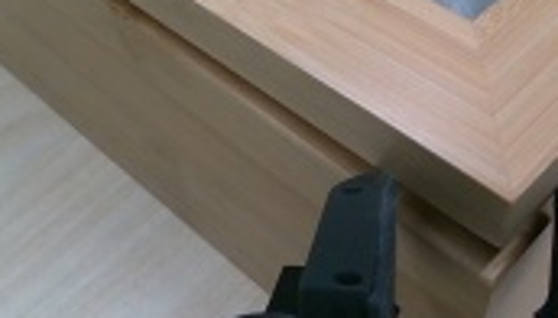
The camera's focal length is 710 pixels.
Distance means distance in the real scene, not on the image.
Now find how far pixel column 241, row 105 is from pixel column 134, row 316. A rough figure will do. 0.09 m
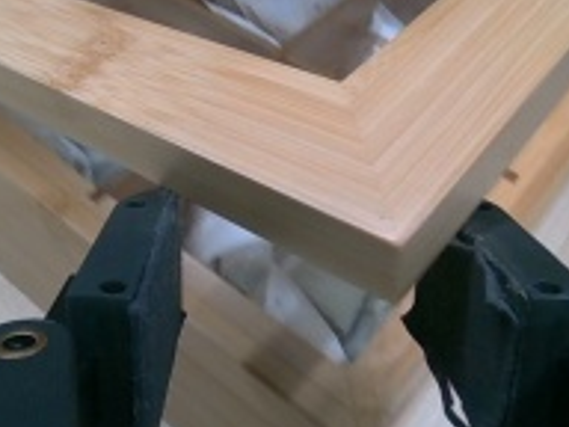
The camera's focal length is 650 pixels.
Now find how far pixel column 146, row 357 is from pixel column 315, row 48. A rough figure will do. 0.14 m
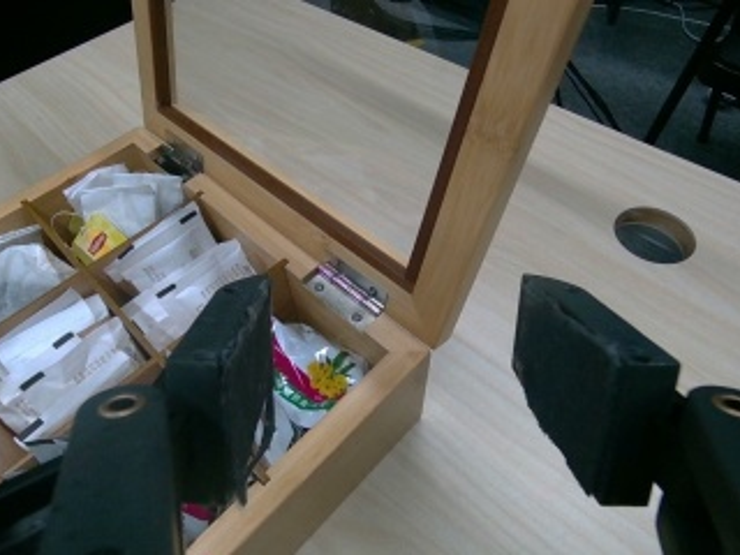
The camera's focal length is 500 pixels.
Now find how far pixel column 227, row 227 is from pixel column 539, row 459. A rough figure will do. 0.20 m
